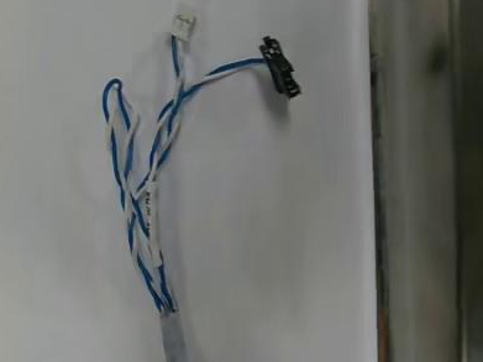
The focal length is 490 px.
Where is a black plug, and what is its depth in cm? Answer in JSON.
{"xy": [281, 72], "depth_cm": 12.1}
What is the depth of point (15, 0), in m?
0.125
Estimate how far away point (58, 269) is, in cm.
14.1
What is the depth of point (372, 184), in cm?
12.7
